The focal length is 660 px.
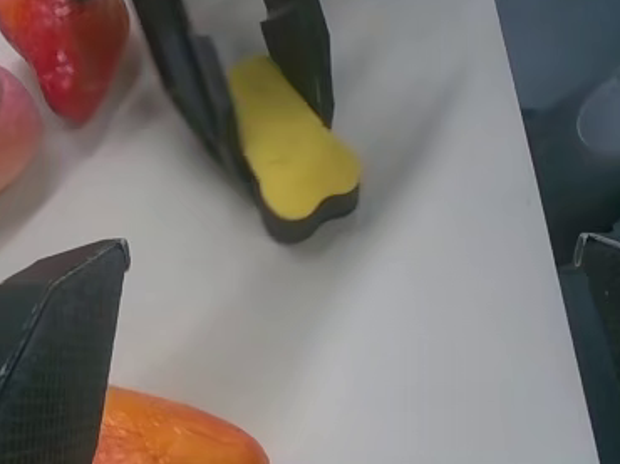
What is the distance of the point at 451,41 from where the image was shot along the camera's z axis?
287 millimetres

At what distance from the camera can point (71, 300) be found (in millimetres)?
77

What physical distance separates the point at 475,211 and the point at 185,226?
10.6 centimetres

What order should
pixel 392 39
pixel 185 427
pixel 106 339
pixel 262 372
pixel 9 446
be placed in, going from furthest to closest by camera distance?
pixel 392 39
pixel 262 372
pixel 185 427
pixel 106 339
pixel 9 446

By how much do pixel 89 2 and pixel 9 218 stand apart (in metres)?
0.083

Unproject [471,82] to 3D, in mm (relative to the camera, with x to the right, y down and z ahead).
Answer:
(67, -62, 276)

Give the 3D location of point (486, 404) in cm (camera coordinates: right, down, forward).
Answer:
(5.5, 5.4, 21.0)

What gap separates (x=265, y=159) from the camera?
0.744ft

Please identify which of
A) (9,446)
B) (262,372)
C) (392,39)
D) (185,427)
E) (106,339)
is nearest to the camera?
(9,446)

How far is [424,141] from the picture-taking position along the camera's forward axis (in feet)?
0.850

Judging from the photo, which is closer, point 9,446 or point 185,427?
point 9,446

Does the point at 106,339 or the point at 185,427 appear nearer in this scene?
the point at 106,339

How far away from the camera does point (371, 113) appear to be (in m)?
0.264

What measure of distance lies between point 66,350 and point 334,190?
0.512 feet

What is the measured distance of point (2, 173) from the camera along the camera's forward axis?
0.218 m

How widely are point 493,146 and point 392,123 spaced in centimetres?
4.0

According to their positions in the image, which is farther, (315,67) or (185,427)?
(315,67)

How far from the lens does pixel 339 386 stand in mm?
210

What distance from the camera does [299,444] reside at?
7.88 inches

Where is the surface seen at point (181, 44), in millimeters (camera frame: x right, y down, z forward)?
(-43, -63, 219)

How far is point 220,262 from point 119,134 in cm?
6.9

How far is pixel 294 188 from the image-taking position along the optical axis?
223mm

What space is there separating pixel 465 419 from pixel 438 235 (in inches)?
2.57
